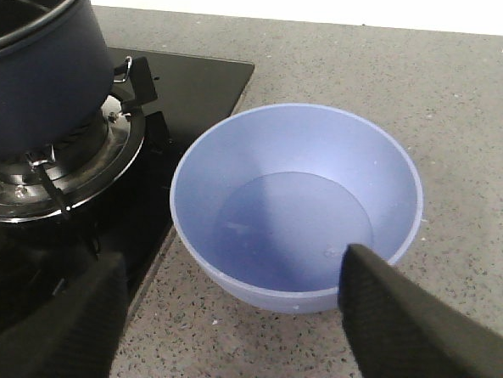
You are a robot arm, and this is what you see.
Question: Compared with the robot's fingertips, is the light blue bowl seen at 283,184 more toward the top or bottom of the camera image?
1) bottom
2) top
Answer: 2

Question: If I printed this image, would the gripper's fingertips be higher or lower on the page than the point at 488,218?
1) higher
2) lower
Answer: 2

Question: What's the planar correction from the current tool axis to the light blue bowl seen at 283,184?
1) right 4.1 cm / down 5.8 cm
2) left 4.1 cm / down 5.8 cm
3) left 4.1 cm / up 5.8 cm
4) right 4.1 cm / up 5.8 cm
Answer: 1

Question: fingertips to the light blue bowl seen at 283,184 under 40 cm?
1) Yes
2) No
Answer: 1

